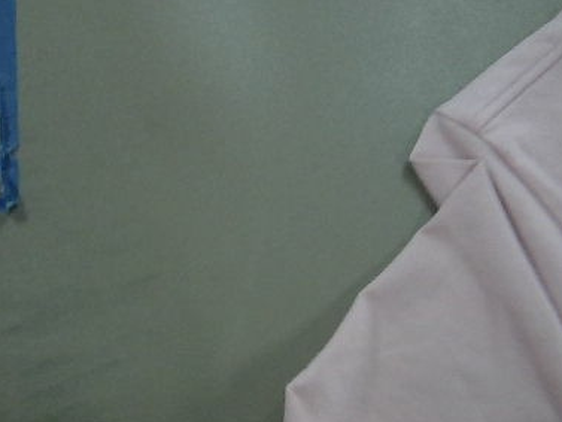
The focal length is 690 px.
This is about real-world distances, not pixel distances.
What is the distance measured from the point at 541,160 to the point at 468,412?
93mm

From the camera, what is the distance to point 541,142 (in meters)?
0.246

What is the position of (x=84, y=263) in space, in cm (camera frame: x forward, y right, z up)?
(22.3, -6.4, -1.7)

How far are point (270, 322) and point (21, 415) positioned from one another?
7.9 centimetres

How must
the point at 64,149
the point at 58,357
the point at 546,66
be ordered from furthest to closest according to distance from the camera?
the point at 546,66 > the point at 64,149 > the point at 58,357

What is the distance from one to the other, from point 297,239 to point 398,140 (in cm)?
5.3

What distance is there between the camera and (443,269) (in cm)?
22.4

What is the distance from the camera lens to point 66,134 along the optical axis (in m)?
0.243

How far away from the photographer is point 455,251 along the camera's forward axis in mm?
226

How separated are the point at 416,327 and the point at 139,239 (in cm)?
9.4

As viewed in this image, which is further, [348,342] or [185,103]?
[185,103]

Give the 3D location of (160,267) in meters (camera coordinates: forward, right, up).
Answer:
(0.224, -0.039, -0.018)

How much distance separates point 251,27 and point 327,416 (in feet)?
0.479

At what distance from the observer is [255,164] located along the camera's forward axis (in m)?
0.241

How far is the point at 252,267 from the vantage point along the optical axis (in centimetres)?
22.5

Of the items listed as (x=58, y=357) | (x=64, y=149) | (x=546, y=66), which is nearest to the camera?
(x=58, y=357)

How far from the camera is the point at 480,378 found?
0.212 meters

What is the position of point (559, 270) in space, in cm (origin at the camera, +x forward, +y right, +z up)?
(22.6, 9.1, -1.9)

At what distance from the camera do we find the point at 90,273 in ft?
0.729

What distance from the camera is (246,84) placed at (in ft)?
0.835

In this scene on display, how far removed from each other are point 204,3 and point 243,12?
1.5cm

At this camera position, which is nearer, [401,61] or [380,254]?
[380,254]

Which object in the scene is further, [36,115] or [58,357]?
[36,115]
